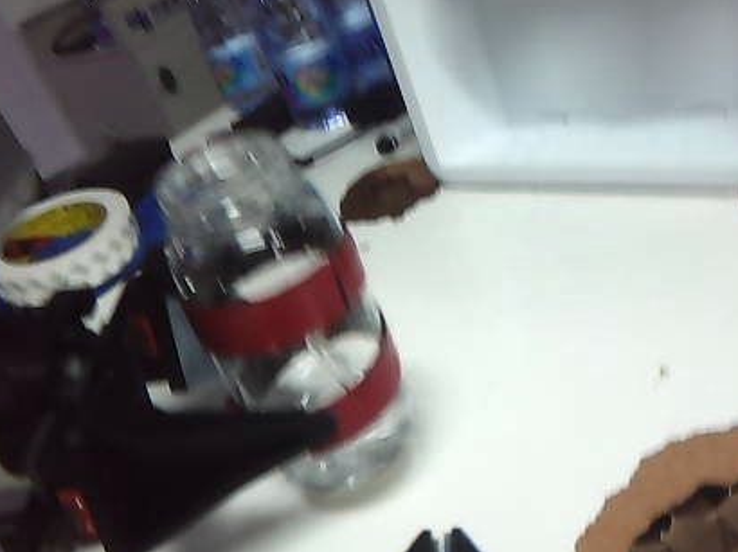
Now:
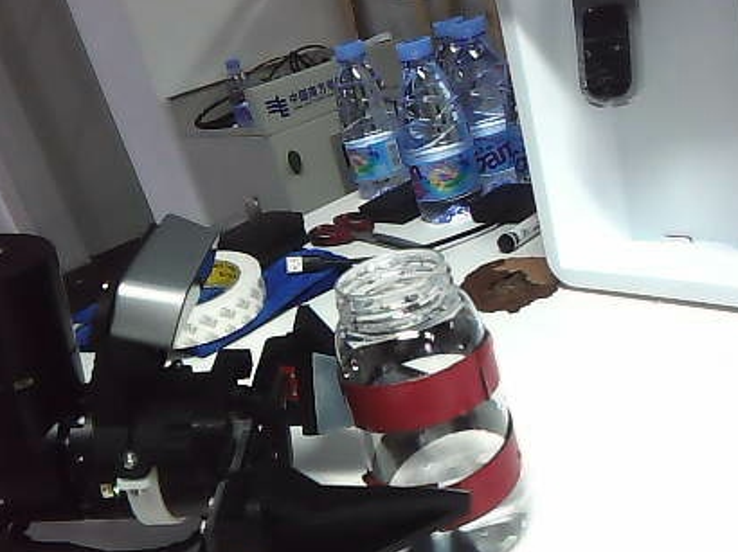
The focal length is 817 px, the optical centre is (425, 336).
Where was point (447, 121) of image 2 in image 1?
[305, 16]
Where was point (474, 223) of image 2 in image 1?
[351, 127]
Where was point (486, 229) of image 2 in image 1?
[364, 132]
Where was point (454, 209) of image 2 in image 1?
[329, 114]
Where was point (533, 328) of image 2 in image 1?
[416, 232]
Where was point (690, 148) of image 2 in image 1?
[549, 21]
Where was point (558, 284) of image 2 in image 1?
[439, 182]
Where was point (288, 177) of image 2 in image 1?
[164, 98]
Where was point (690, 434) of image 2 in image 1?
[574, 323]
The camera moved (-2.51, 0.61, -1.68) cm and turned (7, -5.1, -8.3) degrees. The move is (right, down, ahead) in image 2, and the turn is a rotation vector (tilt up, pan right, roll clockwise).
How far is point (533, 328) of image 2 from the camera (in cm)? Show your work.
In image 1: (416, 232)
Lens distortion: small
Without the rotation = (416, 232) rotated by (-7, 5.1, 8.3) degrees = (496, 337)
Shift in x = 496 - 533 = -37 px
Pixels from centre = 496 - 425 = 71 px
Depth = (focal length * move right - pixels from centre * move ahead) / shift = (817 * (-2.51) - 71 * (-1.68)) / (-37) = (-2050.67 - (-119.28)) / (-37) = -1931.39 / (-37) = 52.2 cm
